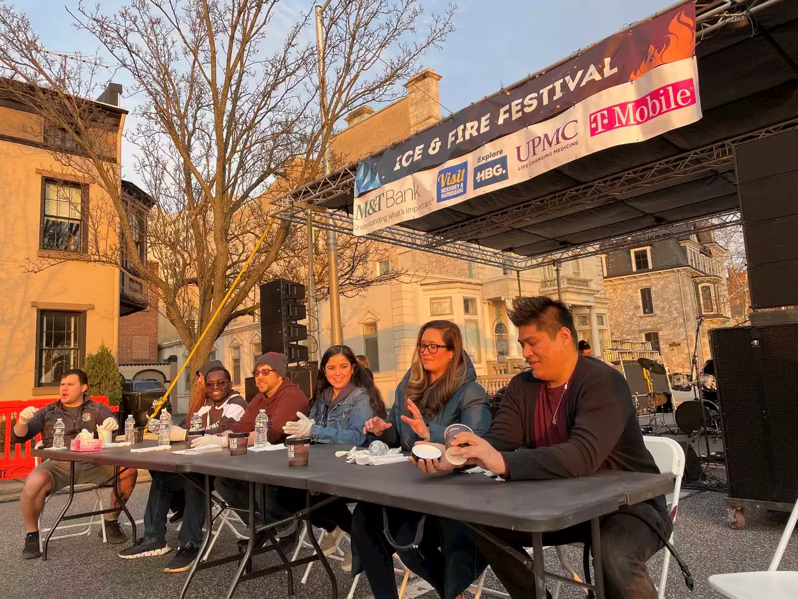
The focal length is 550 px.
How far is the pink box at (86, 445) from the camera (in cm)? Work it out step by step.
Edge pixels: (70, 444), (102, 446)
Actual size ≈ 25.3 cm
Apparent size = √((102 - 70)² + (446 - 444)²) = 32 px
Depth = focal length × actual size / apparent size = 550 × 25.3 / 32 = 434.8 cm
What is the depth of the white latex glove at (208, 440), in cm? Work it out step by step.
Edge pixels: (190, 441), (227, 440)
Actual size ≈ 26.8 cm
Apparent size = √((227 - 190)² + (441 - 440)²) = 37 px
Depth = focal length × actual size / apparent size = 550 × 26.8 / 37 = 398.4 cm
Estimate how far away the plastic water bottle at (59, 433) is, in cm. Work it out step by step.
Edge pixels: (58, 418), (58, 449)
Actual size ≈ 26.5 cm
Apparent size = 449 - 418 = 31 px
Depth = focal length × actual size / apparent size = 550 × 26.5 / 31 = 470.2 cm
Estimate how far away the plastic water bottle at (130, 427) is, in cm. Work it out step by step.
Edge pixels: (129, 414), (129, 443)
Actual size ≈ 25.7 cm
Apparent size = 443 - 414 = 29 px
Depth = focal length × actual size / apparent size = 550 × 25.7 / 29 = 487.4 cm
